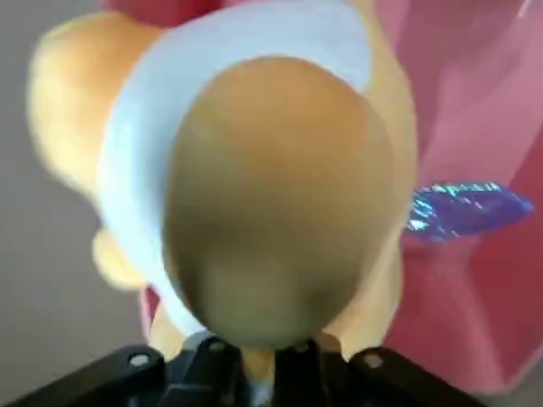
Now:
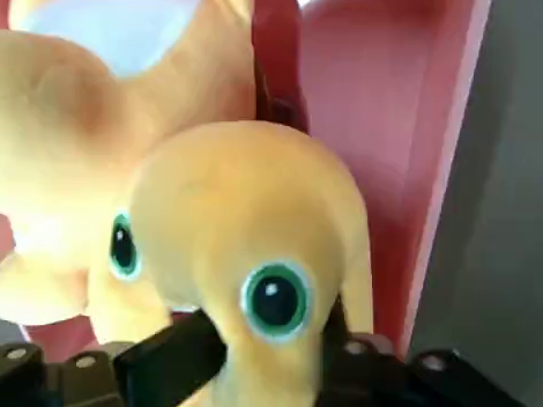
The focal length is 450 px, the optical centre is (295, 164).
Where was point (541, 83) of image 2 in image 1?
out of view
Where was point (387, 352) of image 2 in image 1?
on the gripper
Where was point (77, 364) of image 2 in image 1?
on the gripper
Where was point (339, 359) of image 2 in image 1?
on the gripper
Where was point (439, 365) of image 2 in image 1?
on the gripper
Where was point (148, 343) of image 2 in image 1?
on the gripper
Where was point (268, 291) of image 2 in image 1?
out of view
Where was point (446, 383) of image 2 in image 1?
on the gripper
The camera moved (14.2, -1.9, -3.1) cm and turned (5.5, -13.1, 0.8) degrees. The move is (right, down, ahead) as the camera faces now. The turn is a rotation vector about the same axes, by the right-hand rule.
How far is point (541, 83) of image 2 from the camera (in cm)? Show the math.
Same point in image 1: out of view, so can't triangulate
Estimated depth ~ 22.9 cm
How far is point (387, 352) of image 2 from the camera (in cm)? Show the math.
Same point in image 1: it moves with the camera, so can't triangulate
Estimated depth ~ 11.2 cm
